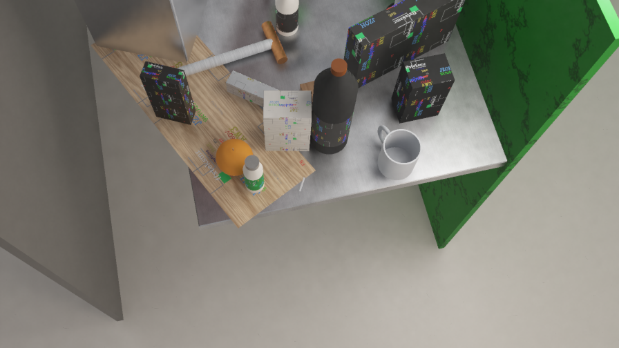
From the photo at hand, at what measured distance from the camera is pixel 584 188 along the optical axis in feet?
7.308

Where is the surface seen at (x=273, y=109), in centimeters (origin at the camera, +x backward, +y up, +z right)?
(-130.2, 13.2, -7.3)

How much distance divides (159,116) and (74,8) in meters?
1.025

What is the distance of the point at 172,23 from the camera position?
4.533 ft

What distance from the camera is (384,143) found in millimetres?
1363

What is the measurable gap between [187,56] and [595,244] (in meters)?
1.505

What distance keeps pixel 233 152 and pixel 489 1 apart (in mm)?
644

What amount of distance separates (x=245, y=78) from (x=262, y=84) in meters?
0.043

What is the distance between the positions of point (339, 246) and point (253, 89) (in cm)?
82.7

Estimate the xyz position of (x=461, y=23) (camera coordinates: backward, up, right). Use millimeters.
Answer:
(-1555, 369, 372)

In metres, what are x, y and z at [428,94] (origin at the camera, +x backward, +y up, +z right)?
(-1.380, 0.172, 0.259)

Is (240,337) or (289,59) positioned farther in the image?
(240,337)

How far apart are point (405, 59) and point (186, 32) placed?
520 millimetres

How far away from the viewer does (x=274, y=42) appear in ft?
5.003

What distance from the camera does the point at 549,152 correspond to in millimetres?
2276

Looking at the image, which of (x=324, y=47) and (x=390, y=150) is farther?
(x=324, y=47)

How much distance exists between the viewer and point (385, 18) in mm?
1367

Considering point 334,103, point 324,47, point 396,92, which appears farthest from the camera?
point 324,47

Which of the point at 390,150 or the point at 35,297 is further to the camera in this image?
the point at 35,297

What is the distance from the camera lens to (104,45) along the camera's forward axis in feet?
5.000

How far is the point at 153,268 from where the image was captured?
207.1 centimetres

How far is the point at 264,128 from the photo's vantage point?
1337 mm

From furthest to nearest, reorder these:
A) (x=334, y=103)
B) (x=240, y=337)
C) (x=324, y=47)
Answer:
(x=240, y=337)
(x=324, y=47)
(x=334, y=103)
